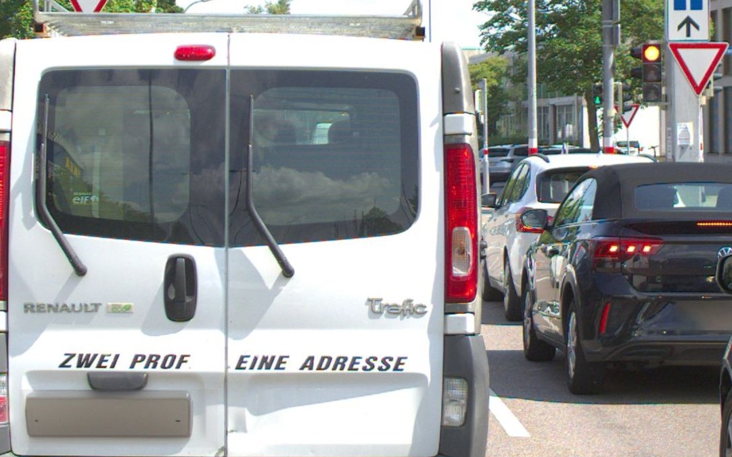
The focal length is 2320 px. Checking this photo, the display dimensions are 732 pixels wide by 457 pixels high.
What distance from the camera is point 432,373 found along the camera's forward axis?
26.4ft

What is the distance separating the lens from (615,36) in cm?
7230

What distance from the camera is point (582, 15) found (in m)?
75.2

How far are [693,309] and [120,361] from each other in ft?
23.3

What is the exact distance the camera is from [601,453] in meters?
12.2

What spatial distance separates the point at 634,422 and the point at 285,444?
5.96m

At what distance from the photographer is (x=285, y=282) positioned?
7.98 meters

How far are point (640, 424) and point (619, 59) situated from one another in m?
62.0

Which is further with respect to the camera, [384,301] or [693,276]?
[693,276]

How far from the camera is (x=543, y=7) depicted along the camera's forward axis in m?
75.8

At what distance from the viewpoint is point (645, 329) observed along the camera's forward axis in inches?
570

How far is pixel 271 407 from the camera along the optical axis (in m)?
8.05

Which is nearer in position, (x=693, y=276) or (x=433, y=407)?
(x=433, y=407)

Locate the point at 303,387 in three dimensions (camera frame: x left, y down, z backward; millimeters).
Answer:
(216, 547, -8014)

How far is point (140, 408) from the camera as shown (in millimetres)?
8070

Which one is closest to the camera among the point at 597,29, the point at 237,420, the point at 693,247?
the point at 237,420

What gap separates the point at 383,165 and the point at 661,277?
4531mm

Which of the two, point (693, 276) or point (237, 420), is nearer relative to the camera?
point (237, 420)

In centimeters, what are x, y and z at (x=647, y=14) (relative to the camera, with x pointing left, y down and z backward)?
(-889, -672, -7339)

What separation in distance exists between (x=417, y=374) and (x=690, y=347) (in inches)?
262

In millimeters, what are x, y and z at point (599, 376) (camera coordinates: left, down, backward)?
(-1490, 944, -14879)

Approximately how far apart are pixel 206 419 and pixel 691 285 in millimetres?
6861

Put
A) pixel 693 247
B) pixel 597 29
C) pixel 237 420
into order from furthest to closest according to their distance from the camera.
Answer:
pixel 597 29, pixel 693 247, pixel 237 420
